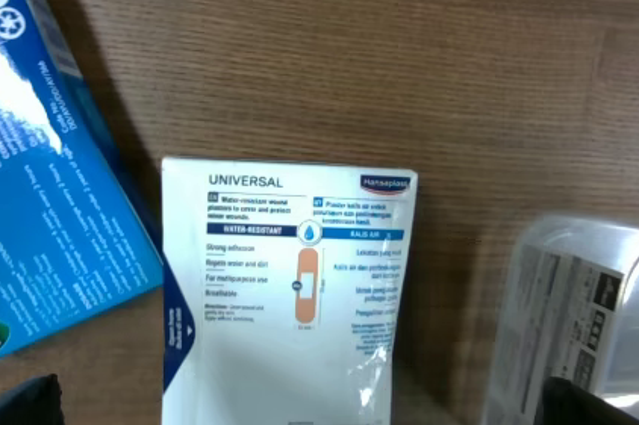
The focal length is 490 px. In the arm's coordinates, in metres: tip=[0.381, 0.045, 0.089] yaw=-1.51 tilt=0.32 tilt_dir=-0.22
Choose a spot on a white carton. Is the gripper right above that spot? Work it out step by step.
White carton: at (286, 233)
Where the gripper would land: (282, 306)
Error right in the picture ~ 0.001 m
Error up in the picture ~ 0.023 m
Picture right, in the arm's axes = (cos(yaw), sin(yaw)) = (cos(-1.51), sin(-1.51)) = (0.061, -0.998)
Picture up, in the arm's axes = (-sin(yaw), cos(yaw)) = (0.998, 0.061)
Move = error right * picture right + error up * picture up = 0.001 * (0.061, -0.998) + 0.023 * (0.998, 0.061) = (0.023, 0.000) m
Goal = tip + move = (0.381, 0.045) + (0.023, 0.000) = (0.404, 0.045) m
Distance to move = sqrt(0.023**2 + 0.000**2) = 0.023 m
Lined up (within 0.02 m)? 0.023 >= 0.02, so no
